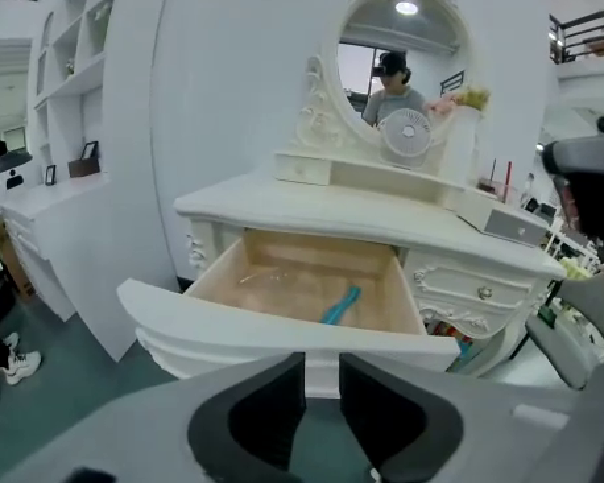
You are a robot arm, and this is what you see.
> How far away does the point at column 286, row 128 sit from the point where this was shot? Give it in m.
Roughly 0.661 m from the viewpoint.
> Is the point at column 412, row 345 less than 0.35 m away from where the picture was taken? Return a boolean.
True
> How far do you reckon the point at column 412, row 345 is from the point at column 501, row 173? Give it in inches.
About 33.5 in, straight-line.
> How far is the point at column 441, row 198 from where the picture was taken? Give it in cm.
About 56.2 cm.
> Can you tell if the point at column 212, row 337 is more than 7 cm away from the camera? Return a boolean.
True
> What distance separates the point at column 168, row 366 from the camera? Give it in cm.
Somewhere near 19.8 cm.
